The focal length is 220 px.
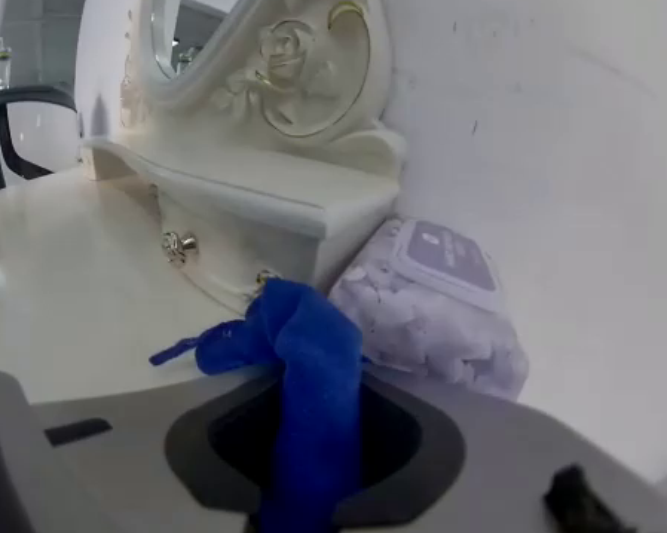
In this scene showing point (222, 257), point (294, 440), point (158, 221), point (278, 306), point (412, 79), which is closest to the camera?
point (294, 440)

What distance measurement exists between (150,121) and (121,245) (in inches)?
12.73

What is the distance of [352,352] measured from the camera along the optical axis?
0.287 ft

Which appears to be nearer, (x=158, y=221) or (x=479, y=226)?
(x=479, y=226)

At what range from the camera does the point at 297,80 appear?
0.544ft

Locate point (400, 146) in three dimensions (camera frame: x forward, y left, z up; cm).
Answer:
(16.9, -5.7, 9.9)

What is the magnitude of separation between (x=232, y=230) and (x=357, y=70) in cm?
15.9

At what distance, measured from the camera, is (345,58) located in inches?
5.53

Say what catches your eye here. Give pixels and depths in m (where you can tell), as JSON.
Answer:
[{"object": "small drawer shelf", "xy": [242, 205], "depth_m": 0.093}, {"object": "table", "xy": [34, 273]}, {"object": "cloth", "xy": [312, 354], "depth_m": 0.083}]

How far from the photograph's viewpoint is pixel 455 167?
167mm

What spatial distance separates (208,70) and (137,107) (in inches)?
12.31

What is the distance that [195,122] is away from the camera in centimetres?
25.0

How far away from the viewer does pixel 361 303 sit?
0.097m

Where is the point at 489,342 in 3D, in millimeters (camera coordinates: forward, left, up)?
(86, -67, -33)

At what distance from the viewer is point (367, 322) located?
9.6 cm

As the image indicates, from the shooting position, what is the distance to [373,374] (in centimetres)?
9.0

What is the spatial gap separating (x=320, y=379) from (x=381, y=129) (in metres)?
0.180

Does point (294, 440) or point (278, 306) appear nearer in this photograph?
point (294, 440)
